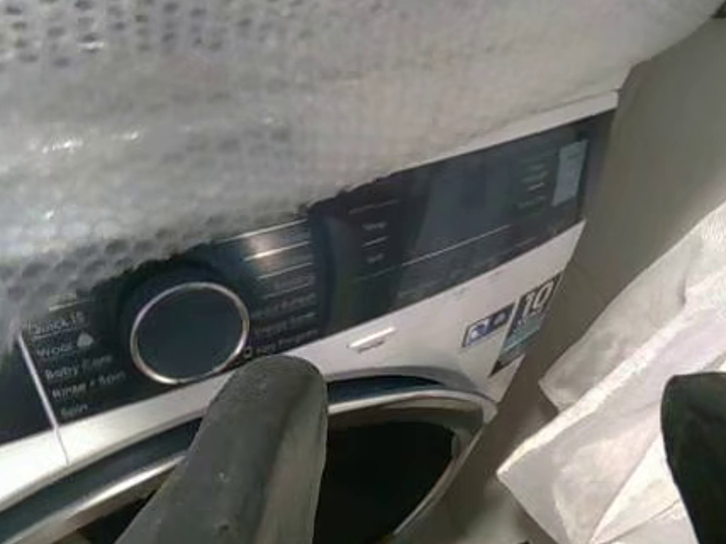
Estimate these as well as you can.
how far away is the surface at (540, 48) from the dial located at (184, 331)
~18.5 cm
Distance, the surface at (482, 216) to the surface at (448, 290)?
~4.9 cm
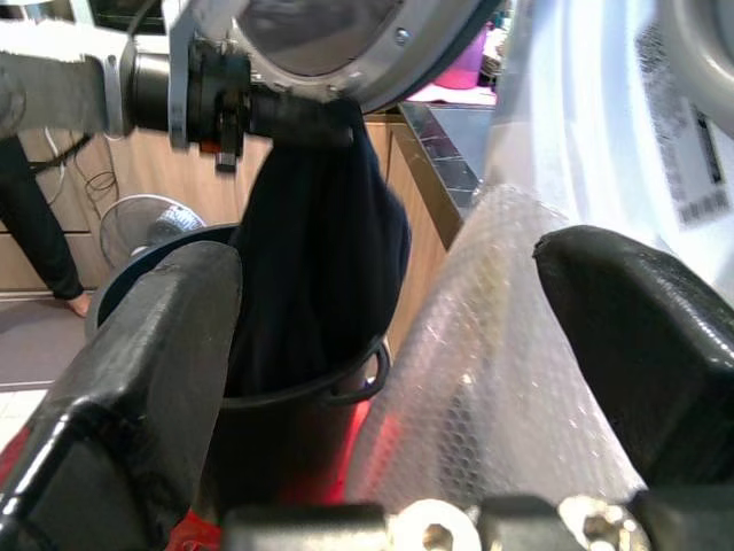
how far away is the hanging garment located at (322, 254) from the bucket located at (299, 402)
~12.5 cm
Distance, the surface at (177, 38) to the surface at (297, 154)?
~11.6 cm
